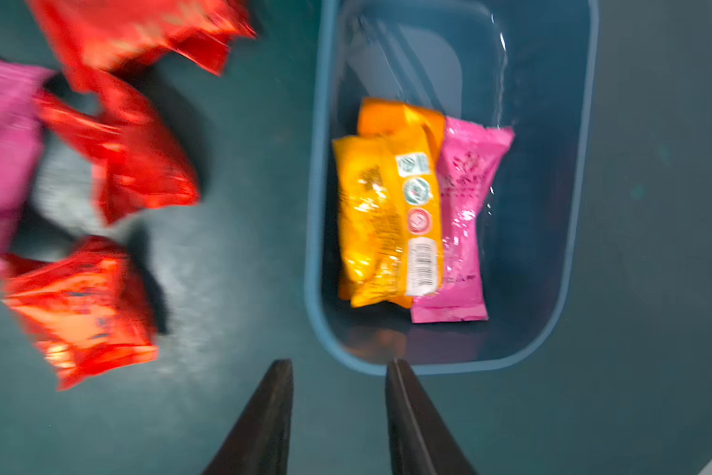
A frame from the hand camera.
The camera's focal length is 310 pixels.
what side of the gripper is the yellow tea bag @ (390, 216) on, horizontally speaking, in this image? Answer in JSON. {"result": "right"}
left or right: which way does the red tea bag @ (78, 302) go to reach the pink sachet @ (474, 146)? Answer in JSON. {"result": "right"}
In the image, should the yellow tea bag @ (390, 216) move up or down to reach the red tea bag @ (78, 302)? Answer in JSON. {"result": "down"}
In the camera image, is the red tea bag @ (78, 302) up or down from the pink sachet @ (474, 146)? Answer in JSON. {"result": "down"}
